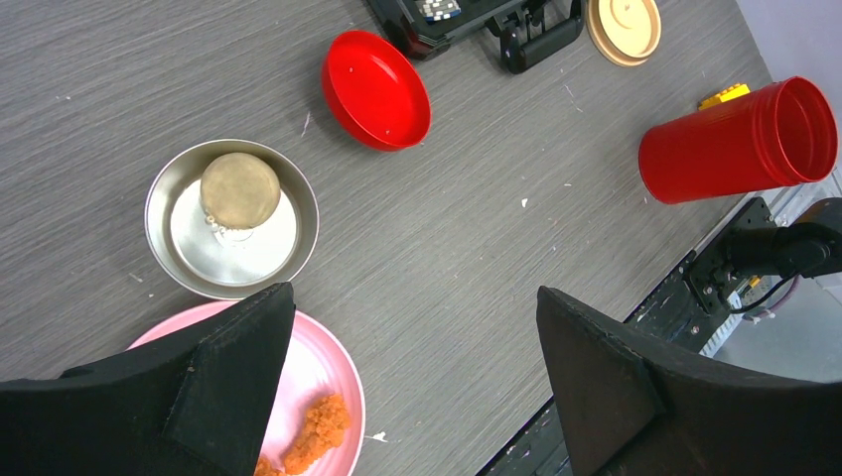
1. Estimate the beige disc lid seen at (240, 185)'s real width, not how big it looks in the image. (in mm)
~58 millimeters
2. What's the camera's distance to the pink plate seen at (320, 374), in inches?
~14.5 inches
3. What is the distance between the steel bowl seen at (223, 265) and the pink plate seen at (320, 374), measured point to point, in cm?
~12.2 centimeters
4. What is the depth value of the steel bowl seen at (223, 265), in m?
~0.347 meters
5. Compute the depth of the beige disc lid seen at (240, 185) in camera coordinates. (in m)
~0.322 meters
